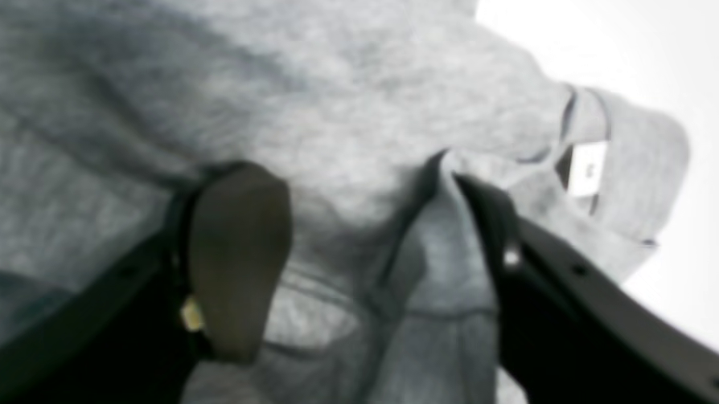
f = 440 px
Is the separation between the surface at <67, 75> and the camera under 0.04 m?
no

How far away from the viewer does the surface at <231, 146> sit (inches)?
Estimated at 3.7 in.

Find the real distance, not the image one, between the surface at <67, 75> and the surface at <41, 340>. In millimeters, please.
roughly 49 mm

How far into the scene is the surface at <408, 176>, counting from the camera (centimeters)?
Maybe 10.5 cm.

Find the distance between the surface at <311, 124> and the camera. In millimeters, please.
The depth is 97 mm.

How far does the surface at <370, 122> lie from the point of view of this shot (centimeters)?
Roughly 10.0 cm.

